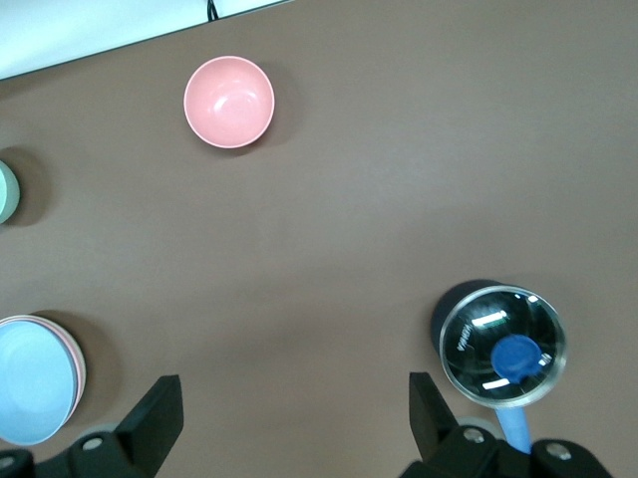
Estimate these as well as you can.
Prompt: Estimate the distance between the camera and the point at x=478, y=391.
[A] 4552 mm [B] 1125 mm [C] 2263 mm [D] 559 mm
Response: [D]

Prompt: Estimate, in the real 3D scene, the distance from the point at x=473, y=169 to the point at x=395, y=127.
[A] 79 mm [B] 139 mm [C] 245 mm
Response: [B]

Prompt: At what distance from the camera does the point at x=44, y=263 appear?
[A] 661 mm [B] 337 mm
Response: [A]

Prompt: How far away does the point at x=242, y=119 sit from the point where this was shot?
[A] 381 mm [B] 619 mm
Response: [B]

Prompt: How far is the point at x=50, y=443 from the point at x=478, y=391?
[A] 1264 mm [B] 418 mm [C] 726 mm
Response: [C]

